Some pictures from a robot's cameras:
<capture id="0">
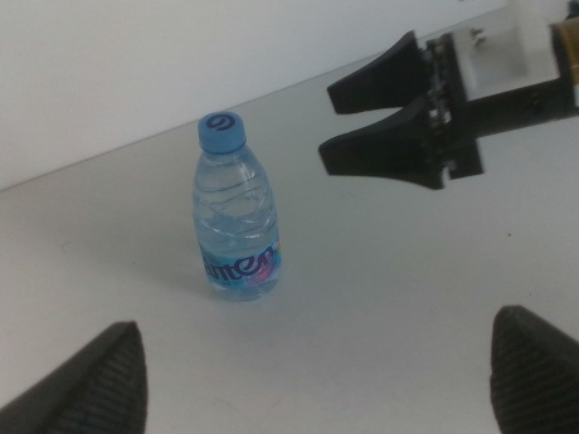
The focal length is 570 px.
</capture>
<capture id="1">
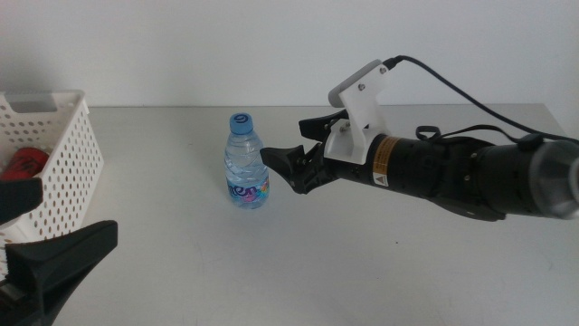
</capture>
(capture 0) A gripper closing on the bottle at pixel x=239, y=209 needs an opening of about six centimetres.
